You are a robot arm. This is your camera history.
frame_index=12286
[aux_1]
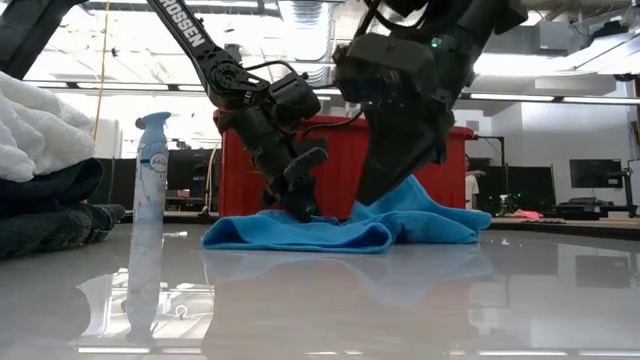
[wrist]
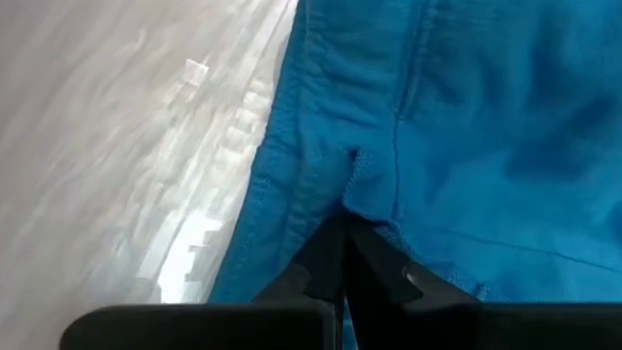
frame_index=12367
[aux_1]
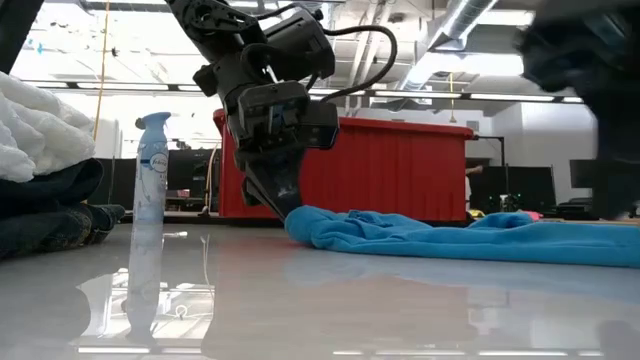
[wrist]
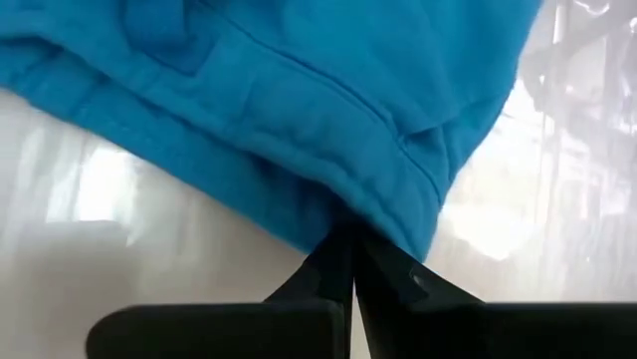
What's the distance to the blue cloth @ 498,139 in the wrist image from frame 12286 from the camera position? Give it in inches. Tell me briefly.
Maybe 4.9 inches.
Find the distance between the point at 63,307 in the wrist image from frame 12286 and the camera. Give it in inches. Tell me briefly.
The camera is 3.9 inches from the point at 63,307 in the wrist image from frame 12286.
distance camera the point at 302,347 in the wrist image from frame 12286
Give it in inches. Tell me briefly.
I'd estimate 1.4 inches.
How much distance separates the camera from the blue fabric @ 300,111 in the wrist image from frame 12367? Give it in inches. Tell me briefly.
I'd estimate 4.4 inches.
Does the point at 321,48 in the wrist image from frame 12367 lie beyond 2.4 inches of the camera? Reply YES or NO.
YES
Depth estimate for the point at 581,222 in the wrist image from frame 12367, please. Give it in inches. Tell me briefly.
Maybe 7.9 inches.
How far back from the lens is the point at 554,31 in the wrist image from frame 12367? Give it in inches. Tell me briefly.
It's about 8.0 inches away.
